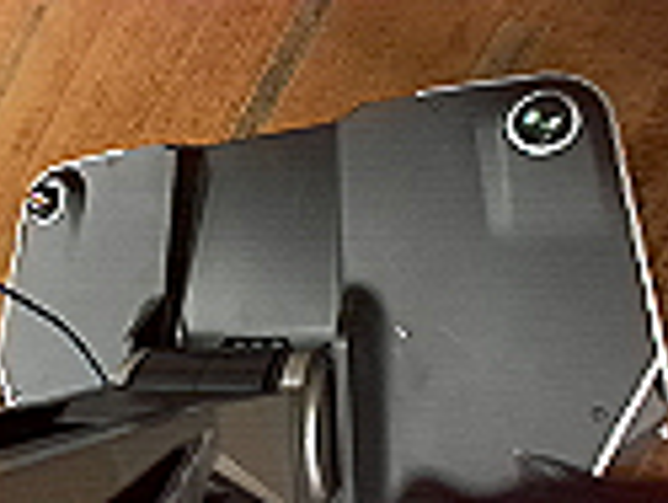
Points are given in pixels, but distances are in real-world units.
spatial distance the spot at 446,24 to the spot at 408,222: 462 millimeters.
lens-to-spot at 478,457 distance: 366 millimeters.
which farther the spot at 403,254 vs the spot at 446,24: The spot at 446,24.
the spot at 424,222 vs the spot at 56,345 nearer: The spot at 424,222.
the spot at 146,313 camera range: 485 millimeters.
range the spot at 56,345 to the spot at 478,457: 441 millimeters.
